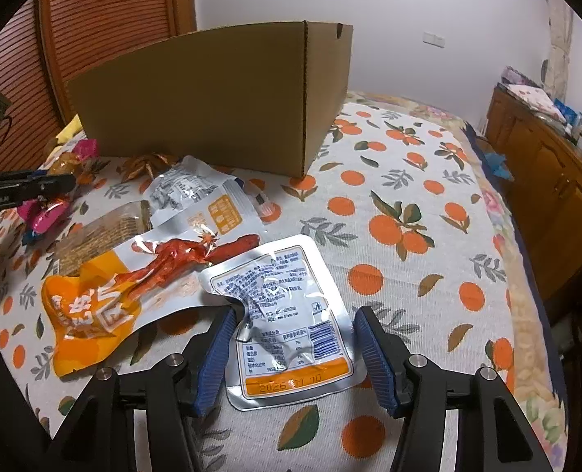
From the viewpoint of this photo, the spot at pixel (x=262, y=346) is 11 cm away.
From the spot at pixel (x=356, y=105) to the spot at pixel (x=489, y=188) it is 68 cm.
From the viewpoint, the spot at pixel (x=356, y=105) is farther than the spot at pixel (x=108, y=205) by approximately 13 cm.
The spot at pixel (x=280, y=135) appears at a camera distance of 17 cm.
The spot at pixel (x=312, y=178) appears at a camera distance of 20 cm.
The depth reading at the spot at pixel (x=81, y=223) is 18 cm.
